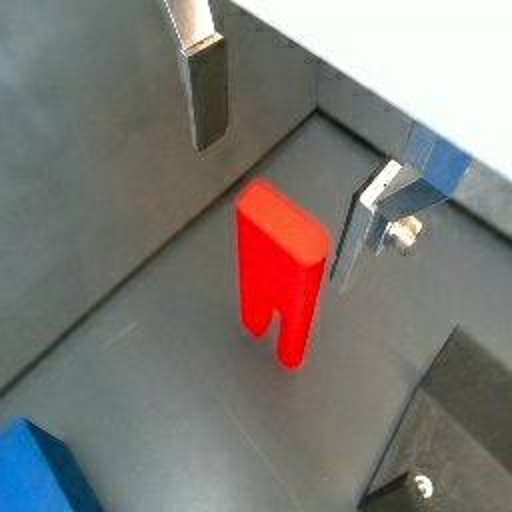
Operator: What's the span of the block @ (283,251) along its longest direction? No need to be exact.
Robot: 10 centimeters
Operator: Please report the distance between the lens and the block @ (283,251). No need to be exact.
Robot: 16 centimeters
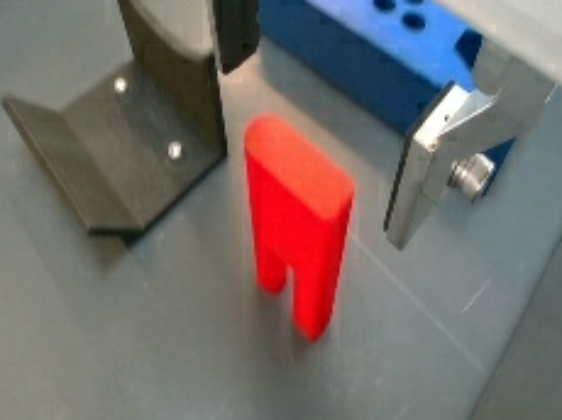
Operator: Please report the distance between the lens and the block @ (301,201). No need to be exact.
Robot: 16 centimeters
